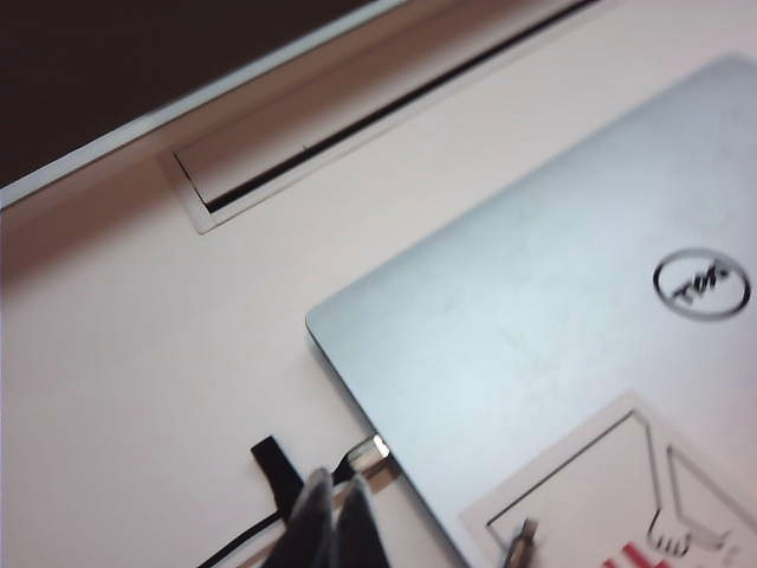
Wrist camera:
Input: Quick check: fingertips to the plug at (519, 548), along the approach axis, how far? [cm] No need to be exact.
Output: 6cm
Input: Horizontally speaking, is the plug at (519, 548) right of the tool tip? Answer yes or no.
Output: yes
Input: Please report the up or down distance, in the wrist camera image, between the gripper's pointing line and the plug at (519, 548). [cm] No need to be exact.
Output: down 10cm
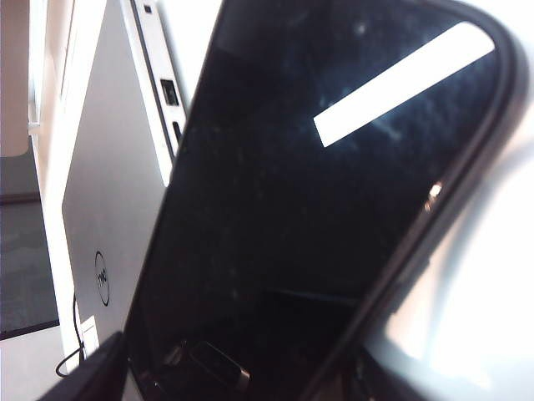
Input: Quick check: fingertips to the phone at (317, 210), along the approach axis, how far? [cm] No need to be exact.
Output: 1cm
Input: Horizontally speaking, is the phone at (317, 210) right of the tool tip? Answer yes or no.
Output: yes
Input: Please report the up or down distance, in the wrist camera image, between the gripper's pointing line and the phone at (317, 210). [cm] No need to be exact.
Output: up 3cm
